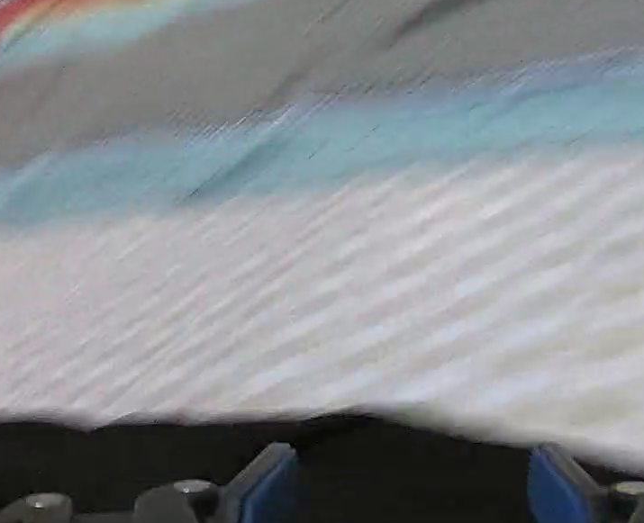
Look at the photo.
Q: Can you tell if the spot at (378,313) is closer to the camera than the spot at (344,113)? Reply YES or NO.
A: YES.
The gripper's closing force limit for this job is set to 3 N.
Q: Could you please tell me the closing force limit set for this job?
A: The closing force limit is set to 3 N.
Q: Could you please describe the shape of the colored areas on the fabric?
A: They are long bands that run across the fabric at a slight slant.
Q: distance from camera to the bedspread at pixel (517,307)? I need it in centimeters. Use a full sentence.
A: Seen from the camera, the bedspread at pixel (517,307) lies at a depth of 26.8 cm.
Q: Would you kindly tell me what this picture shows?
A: It shows a close, slightly blurry view of a striped fabric in white, light blue and grey, with a dark area and the tips of a gripper below it.
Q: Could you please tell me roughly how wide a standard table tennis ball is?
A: About 40 mm across.
